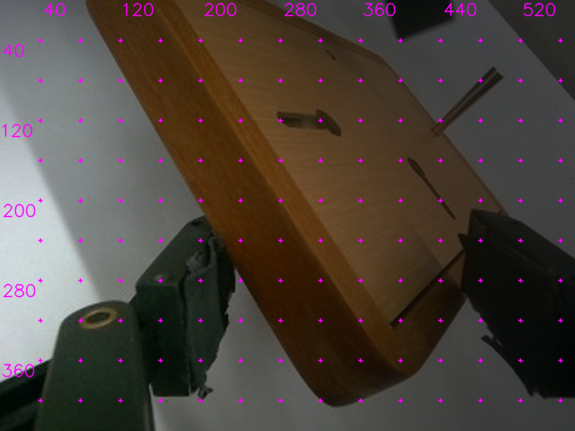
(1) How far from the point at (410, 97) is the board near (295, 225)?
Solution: Around 18.8 cm.
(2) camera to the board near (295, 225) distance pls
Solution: Somewhere near 7.4 cm.
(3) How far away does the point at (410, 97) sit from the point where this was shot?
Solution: Roughly 23.1 cm.
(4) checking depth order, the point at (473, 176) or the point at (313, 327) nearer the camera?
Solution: Going with the point at (313, 327).
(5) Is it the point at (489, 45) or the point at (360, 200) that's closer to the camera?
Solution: I'd say the point at (360, 200).
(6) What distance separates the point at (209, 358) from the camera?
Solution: It's about 8.3 cm away.
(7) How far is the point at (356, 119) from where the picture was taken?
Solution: That's 15.6 cm.
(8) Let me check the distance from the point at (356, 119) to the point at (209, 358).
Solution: Estimated: 11.0 cm.
